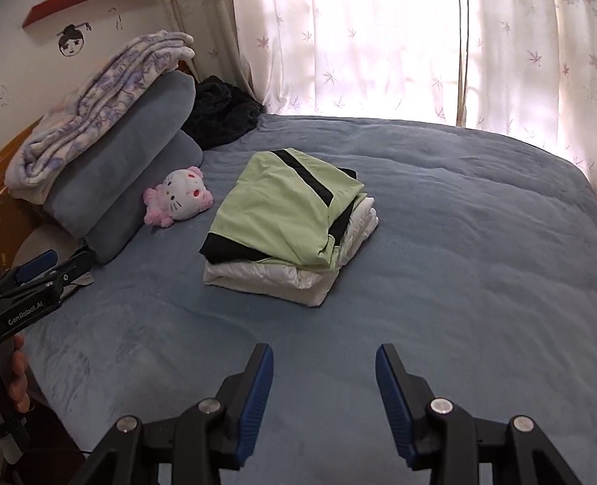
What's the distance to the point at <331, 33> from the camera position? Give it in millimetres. 1026
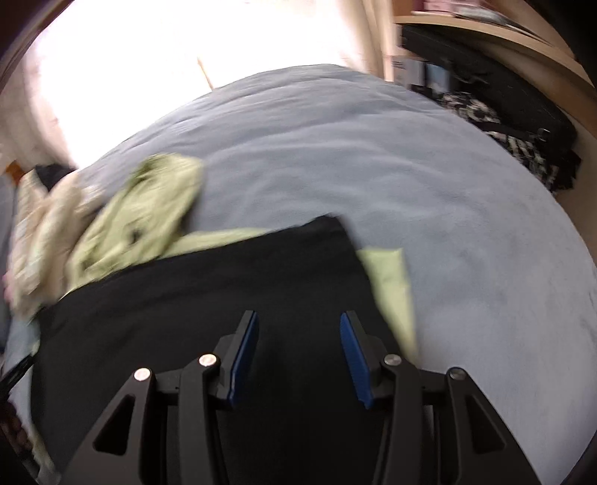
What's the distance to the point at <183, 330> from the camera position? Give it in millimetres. 143
